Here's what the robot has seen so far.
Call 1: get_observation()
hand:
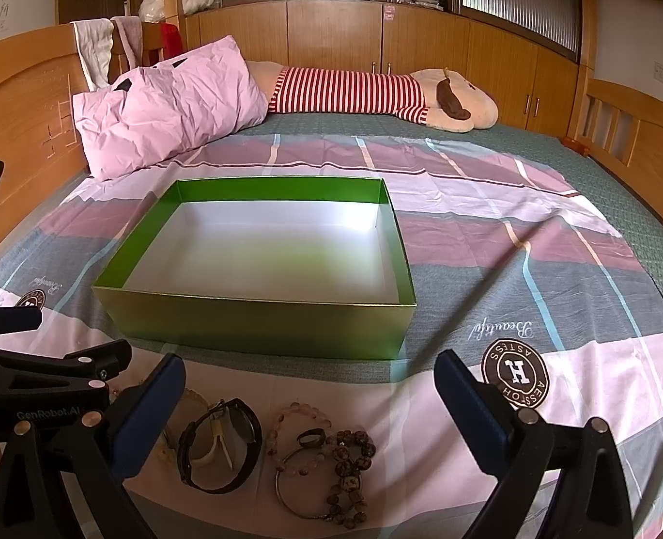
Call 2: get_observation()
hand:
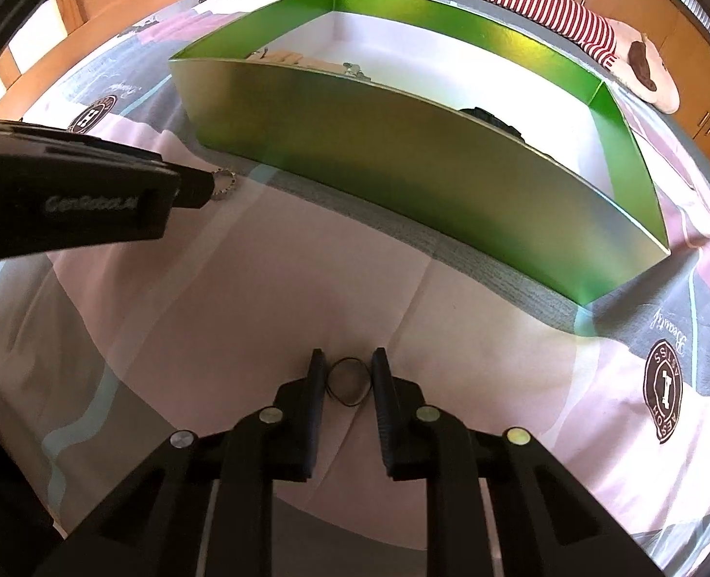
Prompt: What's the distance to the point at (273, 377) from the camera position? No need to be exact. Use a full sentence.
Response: The point at (273, 377) sits 12 cm from the camera.

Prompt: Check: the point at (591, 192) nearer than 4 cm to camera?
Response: No

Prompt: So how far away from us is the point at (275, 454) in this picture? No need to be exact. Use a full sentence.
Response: The distance from the camera to the point at (275, 454) is 7 cm.

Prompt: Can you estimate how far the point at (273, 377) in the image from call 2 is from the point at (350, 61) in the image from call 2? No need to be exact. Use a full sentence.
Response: The vector from the point at (350, 61) in the image from call 2 to the point at (273, 377) in the image from call 2 has a length of 27 cm.

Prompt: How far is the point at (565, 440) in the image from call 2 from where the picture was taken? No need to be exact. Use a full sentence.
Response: Seen from the camera, the point at (565, 440) in the image from call 2 lies at a depth of 12 cm.

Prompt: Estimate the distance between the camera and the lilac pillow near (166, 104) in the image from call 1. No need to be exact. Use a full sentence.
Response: As far as I can tell, the lilac pillow near (166, 104) in the image from call 1 is 55 cm from the camera.

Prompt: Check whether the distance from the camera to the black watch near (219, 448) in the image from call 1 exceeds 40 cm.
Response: No

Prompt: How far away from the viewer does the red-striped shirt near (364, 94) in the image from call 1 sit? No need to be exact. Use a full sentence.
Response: From where the picture was taken, the red-striped shirt near (364, 94) in the image from call 1 is about 89 cm away.

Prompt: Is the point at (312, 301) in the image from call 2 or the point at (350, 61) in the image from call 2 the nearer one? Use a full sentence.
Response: Weighing the point at (312, 301) in the image from call 2 against the point at (350, 61) in the image from call 2 for camera distance, the nearer is the point at (312, 301) in the image from call 2.

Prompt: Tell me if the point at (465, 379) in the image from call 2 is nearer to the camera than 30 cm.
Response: Yes

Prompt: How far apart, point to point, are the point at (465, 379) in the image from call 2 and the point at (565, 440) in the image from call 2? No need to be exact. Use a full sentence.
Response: Between the point at (465, 379) in the image from call 2 and the point at (565, 440) in the image from call 2, the distance is 7 cm.

